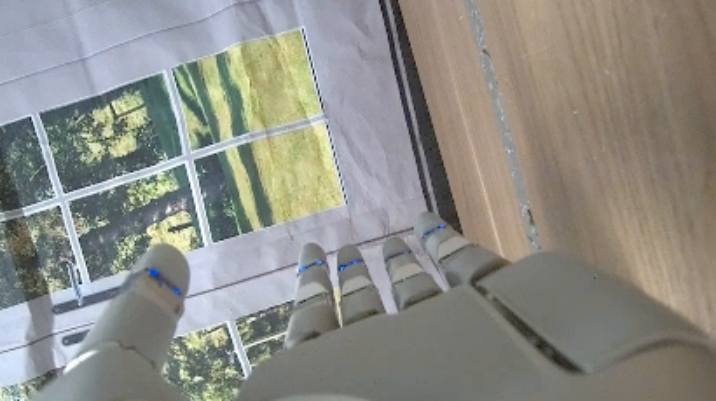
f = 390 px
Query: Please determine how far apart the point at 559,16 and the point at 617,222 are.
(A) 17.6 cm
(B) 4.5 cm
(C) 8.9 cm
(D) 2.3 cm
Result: C
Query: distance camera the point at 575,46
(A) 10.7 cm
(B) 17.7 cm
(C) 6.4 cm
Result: B
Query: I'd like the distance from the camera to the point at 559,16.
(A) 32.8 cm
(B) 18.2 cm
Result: B
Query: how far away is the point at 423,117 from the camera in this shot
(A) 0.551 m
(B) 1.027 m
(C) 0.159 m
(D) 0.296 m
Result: A
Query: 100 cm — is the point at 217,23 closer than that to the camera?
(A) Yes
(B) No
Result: A
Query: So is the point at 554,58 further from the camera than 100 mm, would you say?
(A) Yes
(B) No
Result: A
